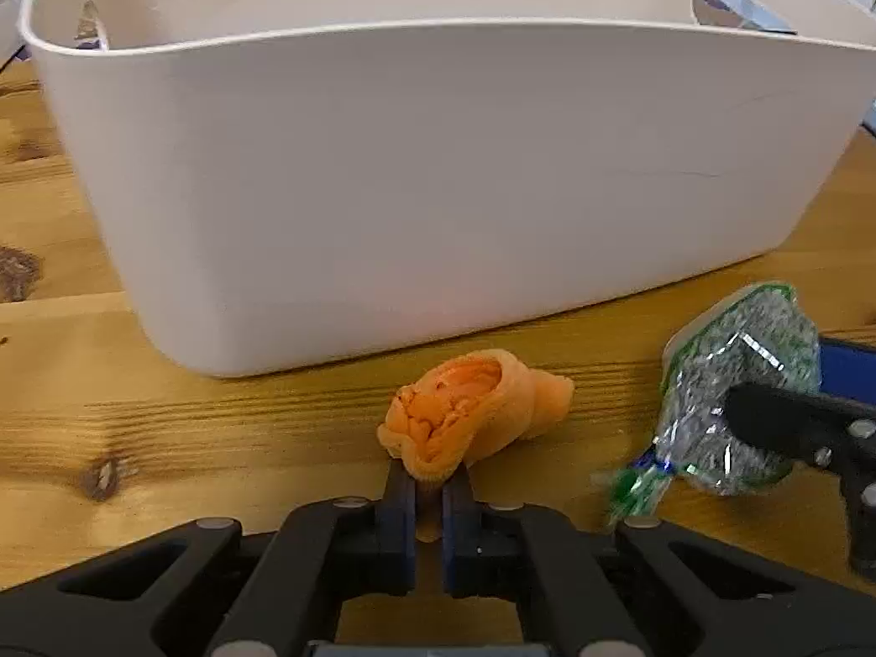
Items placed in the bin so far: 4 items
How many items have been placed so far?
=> So far, 4 items have been placed in the bin.
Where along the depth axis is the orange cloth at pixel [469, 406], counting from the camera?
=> 148 millimeters.
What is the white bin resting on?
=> A wooden surface
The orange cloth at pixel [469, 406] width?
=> 26 millimeters.
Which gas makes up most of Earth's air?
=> Nitrogen
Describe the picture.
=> Black gripper jaws are at a soft orange item in front of a white bin on a wooden surface, with a shiny clear and green item at the right.
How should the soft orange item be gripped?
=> Gently, by a fold of the fabric
